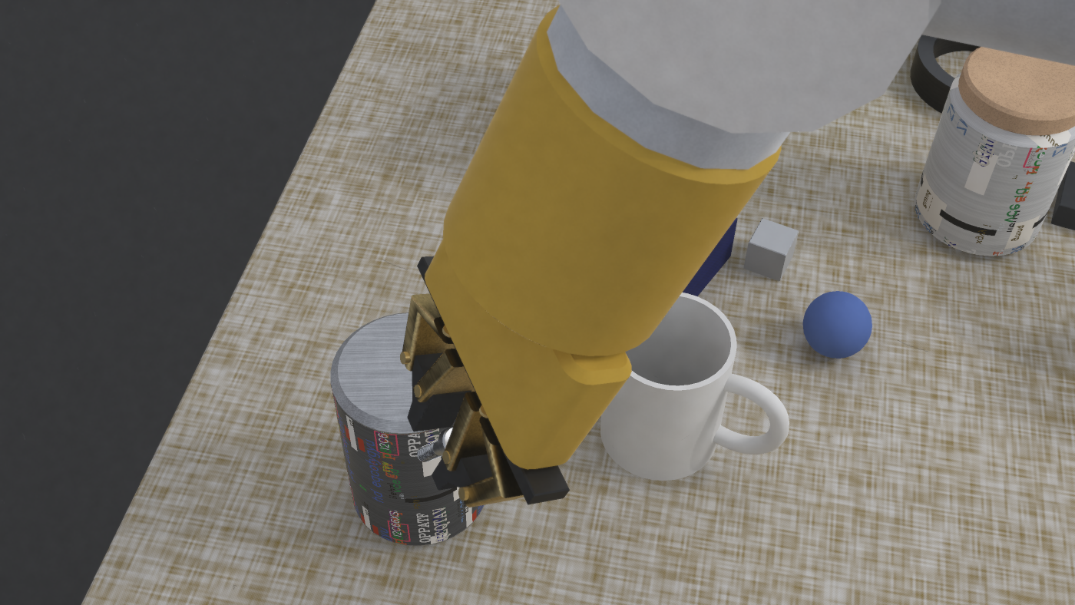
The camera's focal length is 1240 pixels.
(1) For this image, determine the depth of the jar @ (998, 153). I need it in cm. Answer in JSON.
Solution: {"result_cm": 73.1}
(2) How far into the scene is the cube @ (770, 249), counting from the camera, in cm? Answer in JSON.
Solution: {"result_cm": 76.7}
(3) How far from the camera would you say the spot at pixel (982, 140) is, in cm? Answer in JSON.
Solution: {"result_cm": 73.3}
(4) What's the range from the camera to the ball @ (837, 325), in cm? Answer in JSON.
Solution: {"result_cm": 71.4}
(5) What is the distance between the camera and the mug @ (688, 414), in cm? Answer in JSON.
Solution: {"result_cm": 63.9}
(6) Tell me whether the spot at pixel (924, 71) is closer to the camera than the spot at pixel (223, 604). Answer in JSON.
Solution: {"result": false}
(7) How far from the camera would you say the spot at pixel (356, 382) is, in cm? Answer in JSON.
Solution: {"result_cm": 58.8}
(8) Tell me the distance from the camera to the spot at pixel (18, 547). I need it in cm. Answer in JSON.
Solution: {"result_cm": 150.6}
